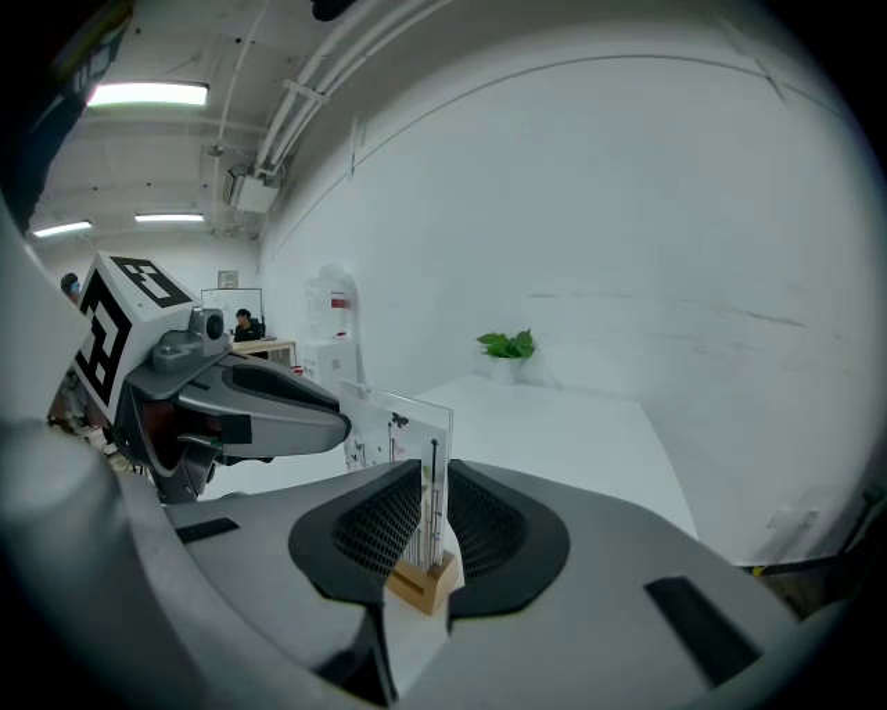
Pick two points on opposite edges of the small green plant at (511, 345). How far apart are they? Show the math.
Real span ≈ 15.7 cm
Edges: (486, 348), (533, 343)
Span in the image = √((533 - 486)² + (348 - 343)²) = 47 px
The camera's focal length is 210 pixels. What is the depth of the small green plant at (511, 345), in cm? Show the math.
Distance from the camera = focal length × real span / span in the image = 210 × 15.7 / 47 = 70.1 cm
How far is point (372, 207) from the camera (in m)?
1.08
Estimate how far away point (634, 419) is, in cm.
40.4
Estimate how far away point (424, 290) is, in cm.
92.3
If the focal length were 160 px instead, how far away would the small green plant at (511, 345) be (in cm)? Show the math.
Distance from the camera = focal length × real span / span in the image = 160 × 15.7 / 47 = 53.4 cm
